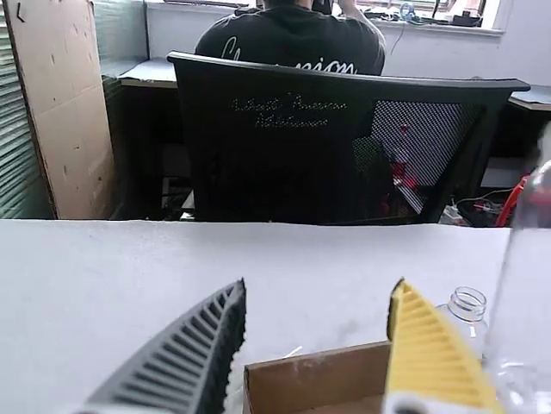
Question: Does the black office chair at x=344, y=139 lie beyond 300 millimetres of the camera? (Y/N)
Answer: Y.

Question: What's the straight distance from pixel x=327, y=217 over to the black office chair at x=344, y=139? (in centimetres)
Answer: Close to 16.4 centimetres.

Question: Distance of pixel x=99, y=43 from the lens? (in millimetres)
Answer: Pixel x=99, y=43 sits about 1296 millimetres away.

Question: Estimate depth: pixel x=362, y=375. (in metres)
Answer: The depth is 0.273 metres.

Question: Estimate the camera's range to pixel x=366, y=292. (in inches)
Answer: Close to 16.0 inches.

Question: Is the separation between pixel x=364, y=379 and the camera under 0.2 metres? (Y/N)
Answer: N.

